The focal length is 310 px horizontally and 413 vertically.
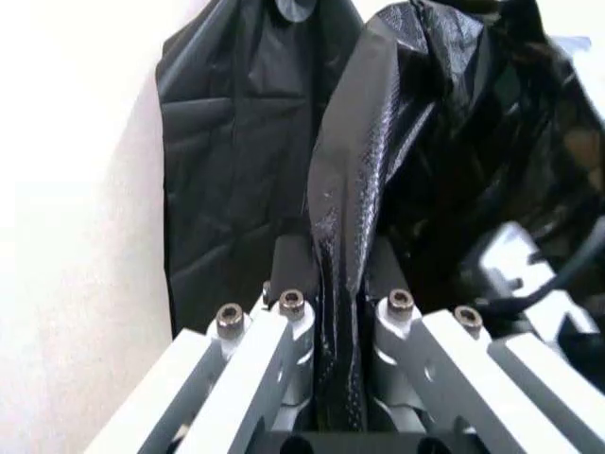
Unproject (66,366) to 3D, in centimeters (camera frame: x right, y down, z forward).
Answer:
(-26.5, 11.6, 34.3)

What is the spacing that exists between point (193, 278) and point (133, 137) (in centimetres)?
12.4

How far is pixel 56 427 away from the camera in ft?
1.16

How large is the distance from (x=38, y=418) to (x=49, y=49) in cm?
29.9

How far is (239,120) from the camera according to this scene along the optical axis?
1.070 feet

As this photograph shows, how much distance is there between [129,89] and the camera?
295 mm

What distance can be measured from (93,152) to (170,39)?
4.44 inches

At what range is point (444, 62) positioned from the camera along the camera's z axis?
0.14m

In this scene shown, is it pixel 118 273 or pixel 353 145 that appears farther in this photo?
pixel 118 273

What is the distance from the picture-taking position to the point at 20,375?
0.32 m

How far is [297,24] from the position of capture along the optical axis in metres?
0.34

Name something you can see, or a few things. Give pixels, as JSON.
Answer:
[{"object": "garbage bag", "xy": [444, 142]}]

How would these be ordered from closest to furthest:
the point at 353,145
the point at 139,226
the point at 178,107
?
1. the point at 353,145
2. the point at 178,107
3. the point at 139,226

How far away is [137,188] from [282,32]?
20.2 centimetres

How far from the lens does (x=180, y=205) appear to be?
28.7 centimetres

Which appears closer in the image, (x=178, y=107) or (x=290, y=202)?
(x=178, y=107)

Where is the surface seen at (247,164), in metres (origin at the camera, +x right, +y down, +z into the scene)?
(-0.061, -0.056, 0.350)

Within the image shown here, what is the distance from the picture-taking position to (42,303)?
31.2 centimetres
